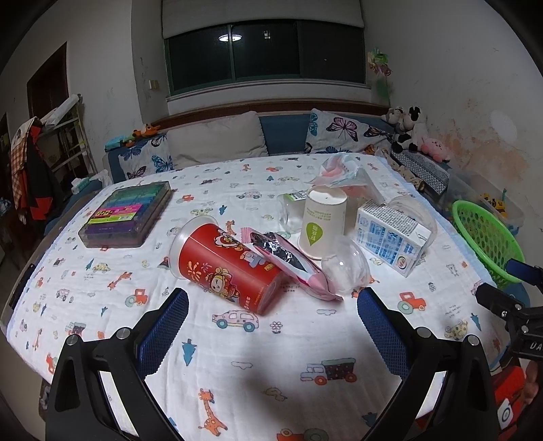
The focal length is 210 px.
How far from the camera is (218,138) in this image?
3.653ft

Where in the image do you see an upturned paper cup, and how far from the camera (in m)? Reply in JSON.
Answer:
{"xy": [322, 220], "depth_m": 0.253}

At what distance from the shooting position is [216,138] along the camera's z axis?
111.2 centimetres

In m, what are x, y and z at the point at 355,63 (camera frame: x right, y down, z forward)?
(0.894, -1.766, 1.540)

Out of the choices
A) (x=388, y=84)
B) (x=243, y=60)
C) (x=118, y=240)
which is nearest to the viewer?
(x=118, y=240)

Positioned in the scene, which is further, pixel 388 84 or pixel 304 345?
pixel 388 84

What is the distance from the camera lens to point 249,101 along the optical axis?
1.594 m

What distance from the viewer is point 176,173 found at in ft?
2.007

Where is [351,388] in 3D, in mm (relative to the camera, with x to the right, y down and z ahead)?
(77, 152, 148)

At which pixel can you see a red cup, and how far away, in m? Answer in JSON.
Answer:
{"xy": [223, 271], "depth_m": 0.205}

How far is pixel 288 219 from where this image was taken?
326mm

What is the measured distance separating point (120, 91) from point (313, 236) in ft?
5.911

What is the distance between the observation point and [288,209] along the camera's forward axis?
315 mm

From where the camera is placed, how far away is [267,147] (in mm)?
1286

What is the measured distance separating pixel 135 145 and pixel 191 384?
1.545 metres

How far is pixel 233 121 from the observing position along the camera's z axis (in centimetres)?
111.8

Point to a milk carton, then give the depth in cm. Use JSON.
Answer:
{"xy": [390, 237], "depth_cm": 24.4}

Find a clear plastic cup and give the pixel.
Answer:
[345, 268]

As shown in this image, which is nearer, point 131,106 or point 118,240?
point 118,240

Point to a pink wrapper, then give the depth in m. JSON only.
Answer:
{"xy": [287, 264], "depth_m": 0.204}

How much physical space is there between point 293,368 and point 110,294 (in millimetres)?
289

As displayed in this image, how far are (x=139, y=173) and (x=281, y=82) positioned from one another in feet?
4.848
